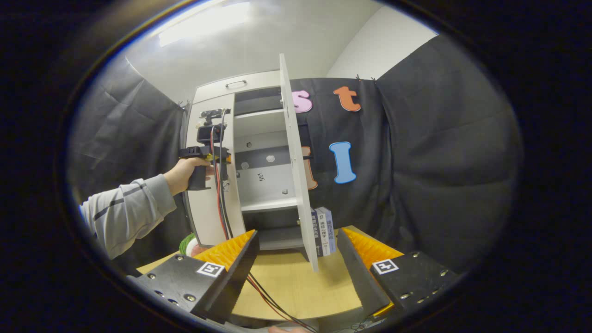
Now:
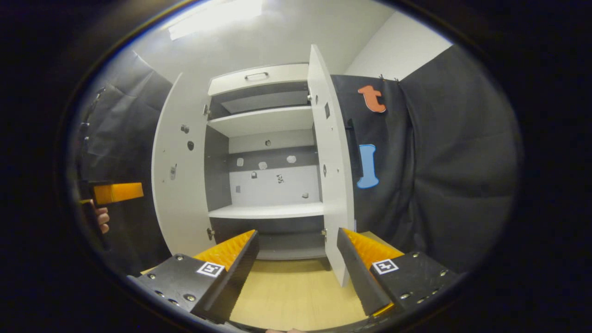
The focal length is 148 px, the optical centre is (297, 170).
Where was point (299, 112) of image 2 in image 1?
[273, 115]
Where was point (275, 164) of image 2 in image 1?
[256, 164]
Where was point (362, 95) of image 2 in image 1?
[338, 96]
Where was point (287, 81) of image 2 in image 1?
[264, 87]
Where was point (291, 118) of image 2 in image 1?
[267, 121]
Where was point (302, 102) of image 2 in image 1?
[277, 106]
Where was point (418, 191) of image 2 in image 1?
[398, 184]
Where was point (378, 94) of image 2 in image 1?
[353, 94]
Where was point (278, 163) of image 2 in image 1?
[259, 163]
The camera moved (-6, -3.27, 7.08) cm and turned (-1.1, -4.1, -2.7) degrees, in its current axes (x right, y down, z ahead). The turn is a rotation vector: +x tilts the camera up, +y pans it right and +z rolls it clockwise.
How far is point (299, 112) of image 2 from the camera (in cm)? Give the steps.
Same point in image 1: (273, 115)
Lens distortion: too large to triangulate
Depth by eye ~ 57.4 cm
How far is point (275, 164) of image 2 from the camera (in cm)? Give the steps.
Same point in image 1: (256, 164)
Lens distortion: small
Corrected for the turn = (256, 164) rotated by (1.1, 4.1, 2.7) degrees = (268, 160)
Shift in x = 268 - 275 = -7 px, too small to triangulate
Depth by eye ~ 78.1 cm
